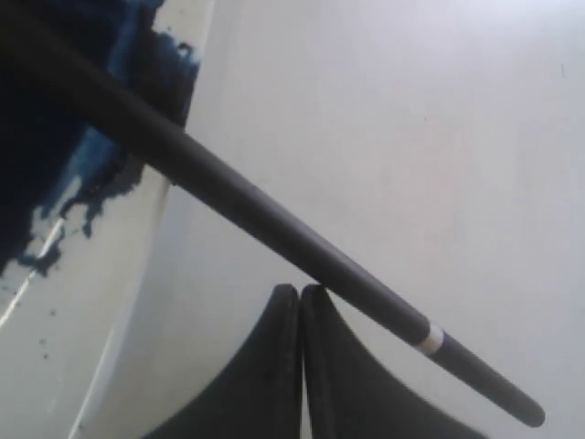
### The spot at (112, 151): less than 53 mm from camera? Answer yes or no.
no

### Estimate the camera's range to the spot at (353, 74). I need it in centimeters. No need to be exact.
17 cm

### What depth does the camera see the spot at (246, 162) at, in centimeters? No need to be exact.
15 cm

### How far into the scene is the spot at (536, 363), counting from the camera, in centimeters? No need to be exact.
22 cm

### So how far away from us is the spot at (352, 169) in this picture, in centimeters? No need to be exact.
17 cm

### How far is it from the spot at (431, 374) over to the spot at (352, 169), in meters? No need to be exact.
0.09 m

